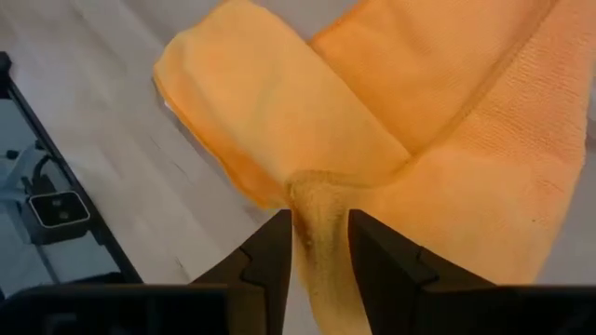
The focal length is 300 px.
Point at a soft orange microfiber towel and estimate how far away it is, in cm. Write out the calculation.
Pixel: (414, 126)
Endpoints: (223, 167), (580, 167)
Size in the image = 580 - 223 = 357 px
Actual size ≈ 20.9 cm
Depth = focal length × actual size / size in the image = 300 × 20.9 / 357 = 17.6 cm
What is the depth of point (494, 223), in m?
0.155
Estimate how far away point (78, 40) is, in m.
0.339
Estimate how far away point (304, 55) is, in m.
0.199
